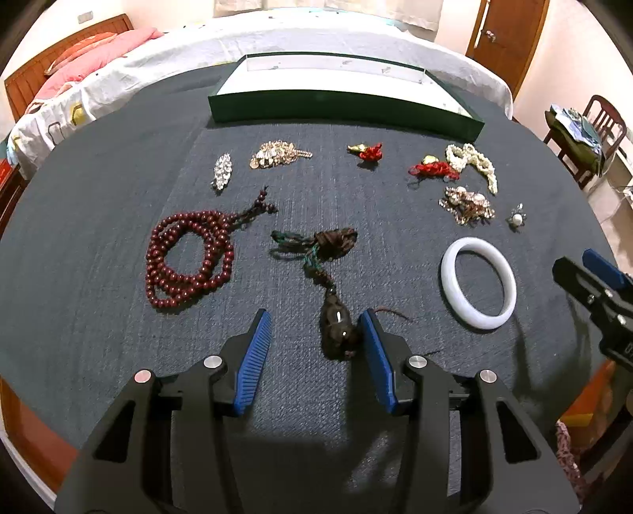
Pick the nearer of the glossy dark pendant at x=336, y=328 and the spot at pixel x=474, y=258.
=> Between the glossy dark pendant at x=336, y=328 and the spot at pixel x=474, y=258, the one that comes first in depth is the glossy dark pendant at x=336, y=328.
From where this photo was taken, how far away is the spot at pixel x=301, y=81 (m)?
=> The spot at pixel x=301, y=81 lies at roughly 0.295 m from the camera.
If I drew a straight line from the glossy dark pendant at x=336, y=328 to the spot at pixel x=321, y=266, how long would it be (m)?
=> A string stretched from the glossy dark pendant at x=336, y=328 to the spot at pixel x=321, y=266 would measure 0.040 m.
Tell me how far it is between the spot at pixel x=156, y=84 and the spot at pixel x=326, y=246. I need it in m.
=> Going straight from the spot at pixel x=156, y=84 to the spot at pixel x=326, y=246 covers 0.597 m.
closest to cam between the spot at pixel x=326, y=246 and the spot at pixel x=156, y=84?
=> Out of the spot at pixel x=326, y=246 and the spot at pixel x=156, y=84, closest to the camera is the spot at pixel x=326, y=246.
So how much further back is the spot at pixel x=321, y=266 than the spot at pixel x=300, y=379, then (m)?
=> Compared with the spot at pixel x=300, y=379, the spot at pixel x=321, y=266 is farther from the lens by 0.031 m.
